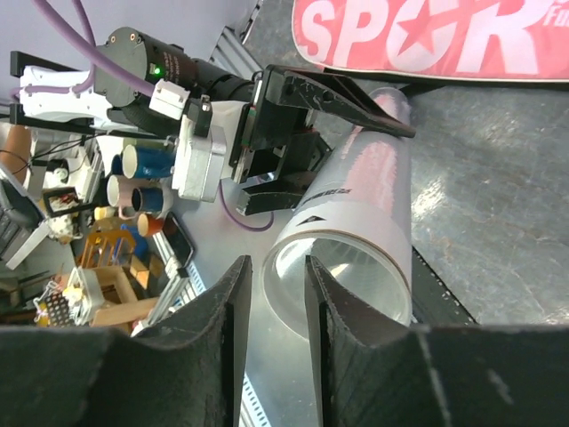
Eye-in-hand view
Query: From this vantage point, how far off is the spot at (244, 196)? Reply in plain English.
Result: The spot at (244, 196) appears at a camera distance of 10.6 in.
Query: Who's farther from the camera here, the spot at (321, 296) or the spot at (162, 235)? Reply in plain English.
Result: From the camera's viewpoint, the farther of the spot at (321, 296) and the spot at (162, 235) is the spot at (162, 235).
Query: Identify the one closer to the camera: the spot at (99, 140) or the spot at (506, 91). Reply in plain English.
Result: Comparing the spot at (99, 140) and the spot at (506, 91), the smaller distance from the camera belongs to the spot at (506, 91).
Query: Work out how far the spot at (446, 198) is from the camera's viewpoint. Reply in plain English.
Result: Seen from the camera, the spot at (446, 198) lies at a depth of 17.6 in.
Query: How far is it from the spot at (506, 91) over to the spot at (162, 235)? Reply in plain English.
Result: Between the spot at (506, 91) and the spot at (162, 235), the distance is 33.4 in.
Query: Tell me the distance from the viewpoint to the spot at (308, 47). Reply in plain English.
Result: The range from the camera to the spot at (308, 47) is 22.9 in.
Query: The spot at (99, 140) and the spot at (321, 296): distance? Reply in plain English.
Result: The direct distance between the spot at (99, 140) and the spot at (321, 296) works out to 47.9 in.
